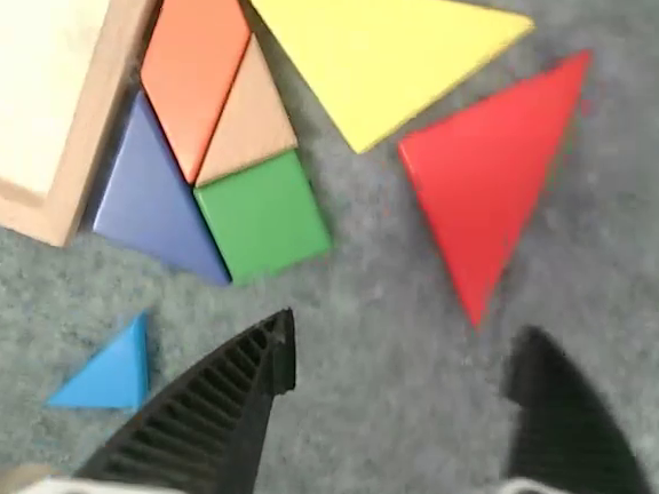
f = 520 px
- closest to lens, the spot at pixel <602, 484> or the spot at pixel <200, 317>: The spot at pixel <602, 484>
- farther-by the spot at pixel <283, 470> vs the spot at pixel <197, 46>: 5 centimetres
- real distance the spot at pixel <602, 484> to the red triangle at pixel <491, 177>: 12 centimetres
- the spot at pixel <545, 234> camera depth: 19 centimetres
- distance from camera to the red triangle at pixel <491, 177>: 18 centimetres
